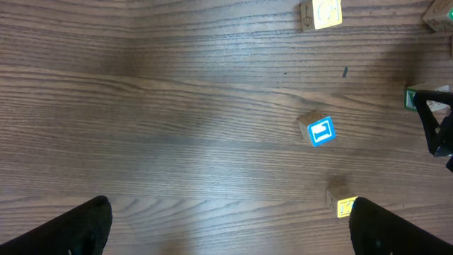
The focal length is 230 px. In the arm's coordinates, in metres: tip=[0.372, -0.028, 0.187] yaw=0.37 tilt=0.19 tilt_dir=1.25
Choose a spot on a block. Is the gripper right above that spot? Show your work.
Block: pixel (321, 15)
Where the gripper would land: (207, 106)
Offset right in the picture ~ 0.117 m
Offset up in the picture ~ 0.102 m
Picture right, in the arm's axes = (cos(yaw), sin(yaw)) = (cos(0.37), sin(0.37)) = (0.932, 0.362)
Picture up, in the arm's axes = (-sin(yaw), cos(yaw)) = (-0.362, 0.932)
Move = offset right * picture right + offset up * picture up = 0.117 * (0.932, 0.362) + 0.102 * (-0.362, 0.932) = (0.072, 0.137) m
New position = tip + move = (0.372, -0.028) + (0.072, 0.137) = (0.444, 0.109) m
Length of the move = sqrt(0.072**2 + 0.137**2) = 0.155 m
Lined up (within 0.02 m)? 0.155 >= 0.02, so no
